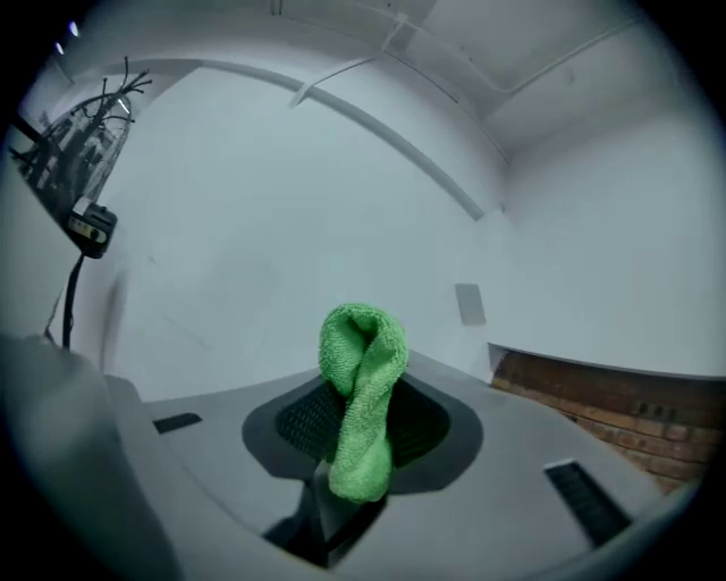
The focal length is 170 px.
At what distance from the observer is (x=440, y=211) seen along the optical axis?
84.1 cm

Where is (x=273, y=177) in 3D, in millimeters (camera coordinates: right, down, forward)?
(-367, -441, 566)

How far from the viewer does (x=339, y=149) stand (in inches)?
25.93

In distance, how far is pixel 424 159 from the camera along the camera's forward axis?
0.780 metres

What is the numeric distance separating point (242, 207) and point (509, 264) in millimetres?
1264

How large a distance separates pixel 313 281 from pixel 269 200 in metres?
0.364

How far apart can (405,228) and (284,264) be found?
54.5 centimetres

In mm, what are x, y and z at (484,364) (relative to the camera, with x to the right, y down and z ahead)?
(598, 386, 720)

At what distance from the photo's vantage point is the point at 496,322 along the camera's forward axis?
0.699 metres

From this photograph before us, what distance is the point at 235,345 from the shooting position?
51.2 cm

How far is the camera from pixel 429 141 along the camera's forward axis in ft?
2.571

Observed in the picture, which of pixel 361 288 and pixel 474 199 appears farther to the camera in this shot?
pixel 474 199

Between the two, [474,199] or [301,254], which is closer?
[301,254]

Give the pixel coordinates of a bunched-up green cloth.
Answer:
(361, 386)

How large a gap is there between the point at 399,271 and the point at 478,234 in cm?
61.1

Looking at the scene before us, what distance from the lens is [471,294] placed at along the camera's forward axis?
77.7 cm

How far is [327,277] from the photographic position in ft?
2.084

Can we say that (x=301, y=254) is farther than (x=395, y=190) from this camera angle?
No
